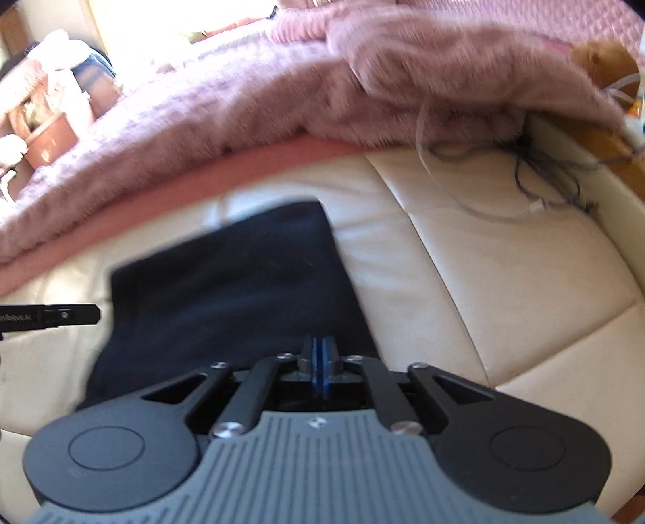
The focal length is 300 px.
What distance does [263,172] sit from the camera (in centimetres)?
37.5

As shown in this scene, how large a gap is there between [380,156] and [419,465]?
0.340 m

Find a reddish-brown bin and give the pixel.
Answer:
[50, 139]

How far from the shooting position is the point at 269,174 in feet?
1.213

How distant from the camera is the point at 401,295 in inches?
8.47

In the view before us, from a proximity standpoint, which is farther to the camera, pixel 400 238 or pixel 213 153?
pixel 213 153

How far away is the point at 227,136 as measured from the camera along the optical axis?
0.404 metres

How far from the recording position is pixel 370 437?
5.5cm

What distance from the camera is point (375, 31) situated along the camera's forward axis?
0.246m

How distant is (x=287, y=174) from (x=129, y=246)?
245 millimetres

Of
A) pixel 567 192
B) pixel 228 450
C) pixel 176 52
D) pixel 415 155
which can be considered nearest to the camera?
pixel 228 450

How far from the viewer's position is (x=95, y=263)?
361 mm

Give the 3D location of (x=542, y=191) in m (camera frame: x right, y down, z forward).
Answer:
(0.230, -0.084, 0.244)

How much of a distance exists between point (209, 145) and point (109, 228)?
0.217 meters

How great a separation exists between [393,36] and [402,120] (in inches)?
4.85

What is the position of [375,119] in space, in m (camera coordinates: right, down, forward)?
(0.069, -0.201, 0.356)

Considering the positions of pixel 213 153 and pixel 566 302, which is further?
pixel 213 153

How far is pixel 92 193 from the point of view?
40.4 cm
